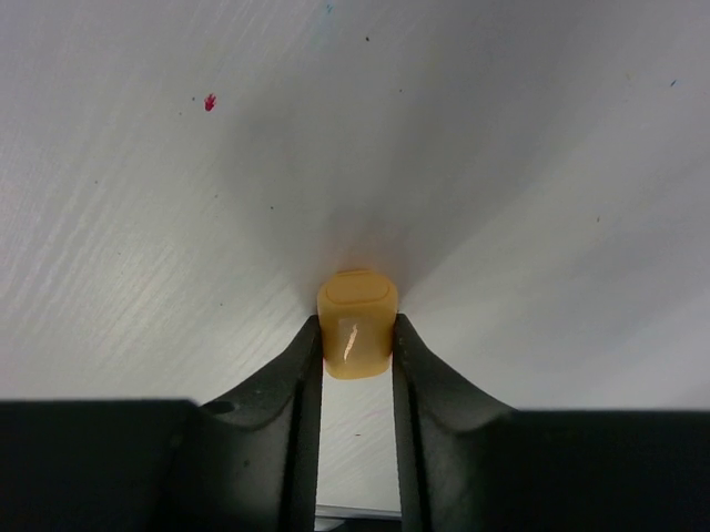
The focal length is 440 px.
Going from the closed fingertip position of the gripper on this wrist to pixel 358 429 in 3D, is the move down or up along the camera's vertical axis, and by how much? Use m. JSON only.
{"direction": "down", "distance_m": 0.062}

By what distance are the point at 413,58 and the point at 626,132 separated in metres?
0.064

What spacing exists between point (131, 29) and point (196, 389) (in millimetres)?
129

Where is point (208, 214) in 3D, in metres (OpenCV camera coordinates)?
(-0.039, -0.014, 0.111)

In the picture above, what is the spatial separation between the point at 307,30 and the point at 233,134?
28mm

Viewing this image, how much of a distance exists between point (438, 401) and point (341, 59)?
0.232 ft

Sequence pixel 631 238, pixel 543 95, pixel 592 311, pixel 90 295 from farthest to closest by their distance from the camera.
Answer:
1. pixel 592 311
2. pixel 631 238
3. pixel 90 295
4. pixel 543 95

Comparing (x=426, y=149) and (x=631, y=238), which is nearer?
(x=426, y=149)

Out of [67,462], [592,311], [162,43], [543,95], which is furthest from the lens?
[592,311]

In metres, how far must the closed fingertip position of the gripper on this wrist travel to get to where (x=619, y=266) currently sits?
0.097

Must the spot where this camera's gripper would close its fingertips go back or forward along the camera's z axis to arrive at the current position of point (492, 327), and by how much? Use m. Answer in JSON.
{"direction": "forward", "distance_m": 0.021}

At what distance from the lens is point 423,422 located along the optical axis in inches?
2.88

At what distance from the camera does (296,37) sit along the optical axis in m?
0.085

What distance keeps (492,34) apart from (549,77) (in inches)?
0.74

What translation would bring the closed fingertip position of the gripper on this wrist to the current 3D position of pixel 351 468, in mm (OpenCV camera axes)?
(-4, 98, 103)

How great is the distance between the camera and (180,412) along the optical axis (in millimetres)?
37

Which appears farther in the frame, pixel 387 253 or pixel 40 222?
pixel 387 253

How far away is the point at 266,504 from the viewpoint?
2.42 inches

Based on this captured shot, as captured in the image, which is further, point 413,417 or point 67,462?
point 413,417

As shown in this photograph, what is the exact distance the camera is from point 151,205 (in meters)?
0.106

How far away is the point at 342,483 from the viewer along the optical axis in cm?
26.8

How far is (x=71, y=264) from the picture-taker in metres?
0.115

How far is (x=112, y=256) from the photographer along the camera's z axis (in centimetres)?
11.5

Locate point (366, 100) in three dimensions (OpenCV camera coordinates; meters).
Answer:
(0.001, -0.037, 0.096)

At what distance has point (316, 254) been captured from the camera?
12.7 cm

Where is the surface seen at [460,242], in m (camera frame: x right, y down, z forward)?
(0.030, -0.008, 0.133)

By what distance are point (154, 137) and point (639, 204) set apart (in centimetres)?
13.8
